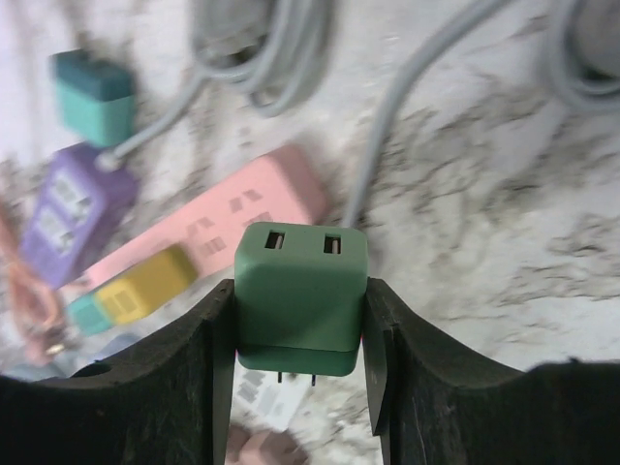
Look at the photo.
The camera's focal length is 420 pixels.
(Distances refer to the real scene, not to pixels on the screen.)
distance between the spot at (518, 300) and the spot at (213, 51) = 18.0 centimeters
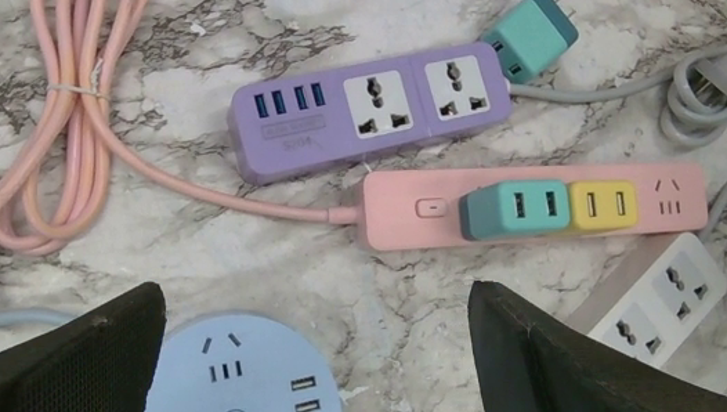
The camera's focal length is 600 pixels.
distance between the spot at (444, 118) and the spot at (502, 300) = 22.5 centimeters
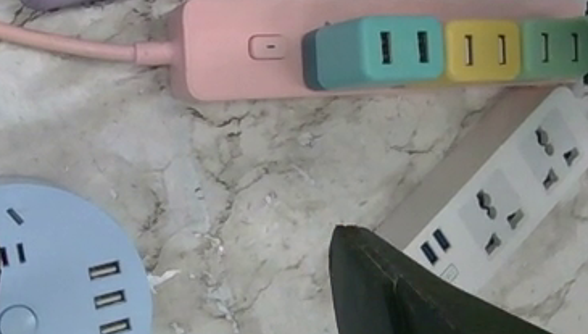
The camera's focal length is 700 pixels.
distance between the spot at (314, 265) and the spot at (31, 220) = 14.9 centimeters
